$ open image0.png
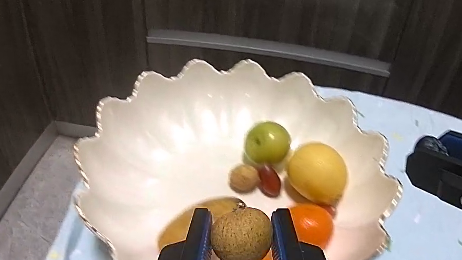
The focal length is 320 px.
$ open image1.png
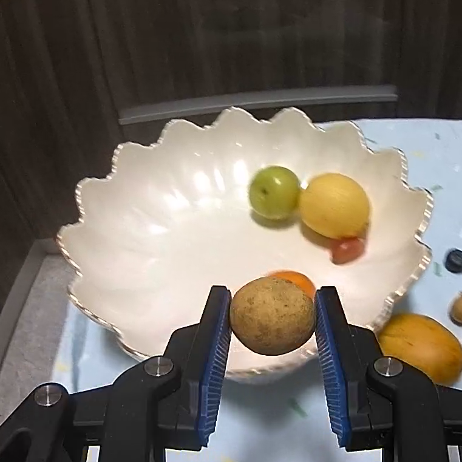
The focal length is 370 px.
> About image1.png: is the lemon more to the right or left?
Right
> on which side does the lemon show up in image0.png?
Right
